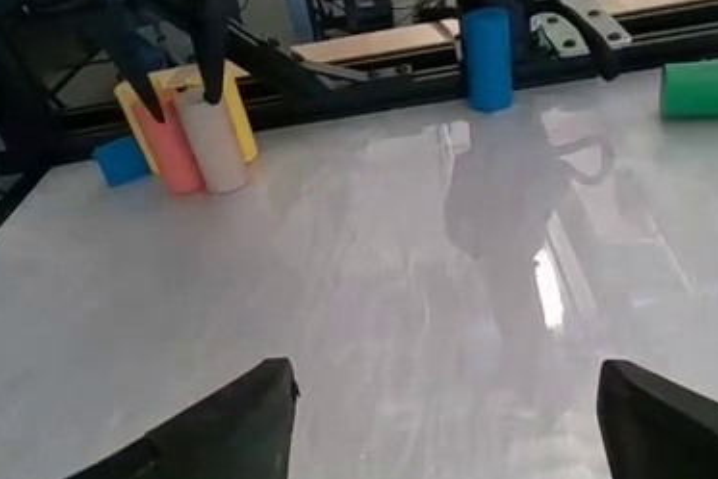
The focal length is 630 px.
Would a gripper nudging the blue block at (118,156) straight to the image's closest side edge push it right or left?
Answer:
left
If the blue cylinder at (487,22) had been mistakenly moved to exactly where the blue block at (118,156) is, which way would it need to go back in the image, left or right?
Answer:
right
